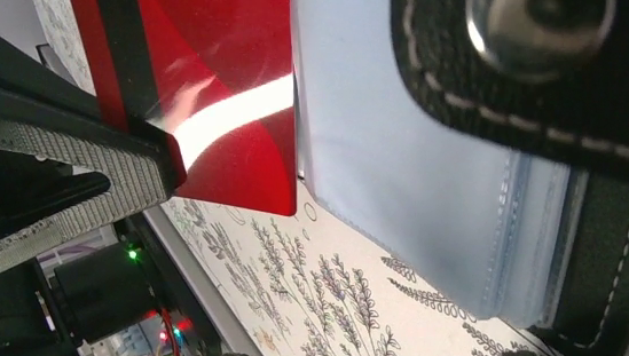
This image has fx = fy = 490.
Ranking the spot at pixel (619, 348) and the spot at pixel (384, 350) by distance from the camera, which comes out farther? spot at pixel (384, 350)
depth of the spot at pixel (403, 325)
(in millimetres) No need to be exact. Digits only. 126
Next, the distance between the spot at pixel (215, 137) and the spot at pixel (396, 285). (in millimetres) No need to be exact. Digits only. 61
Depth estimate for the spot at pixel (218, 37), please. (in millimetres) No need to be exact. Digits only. 117
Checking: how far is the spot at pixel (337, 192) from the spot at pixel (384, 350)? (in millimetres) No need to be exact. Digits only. 58
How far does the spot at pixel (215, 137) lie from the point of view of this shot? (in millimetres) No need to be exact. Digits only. 134
